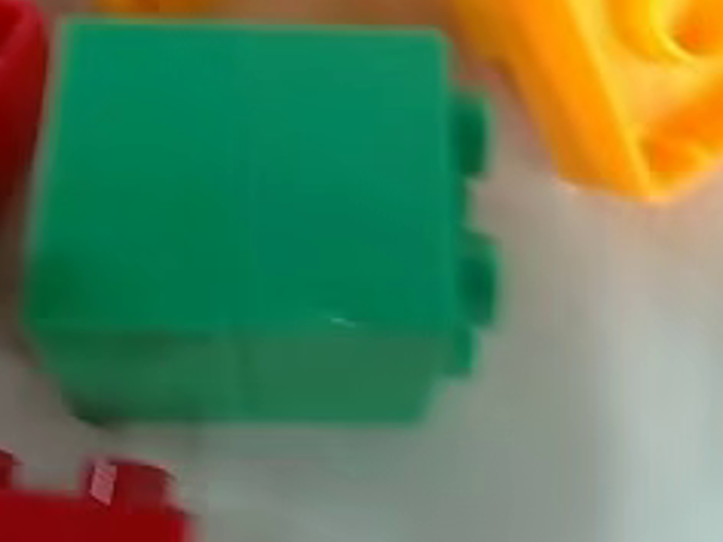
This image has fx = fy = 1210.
The real-world width of the green block is close to 38 millimetres.
